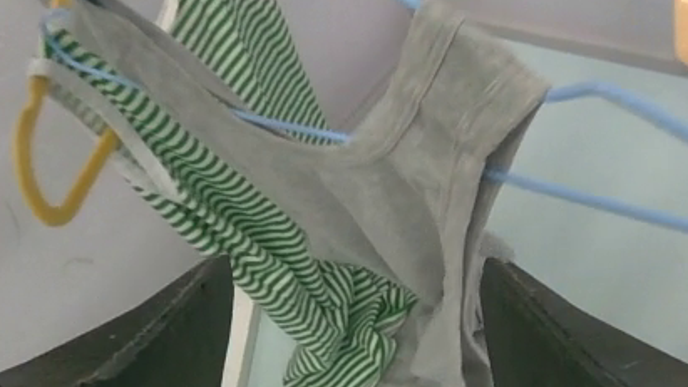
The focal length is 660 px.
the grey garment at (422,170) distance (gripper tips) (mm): 118
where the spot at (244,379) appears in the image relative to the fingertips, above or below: below
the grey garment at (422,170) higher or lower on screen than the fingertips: higher
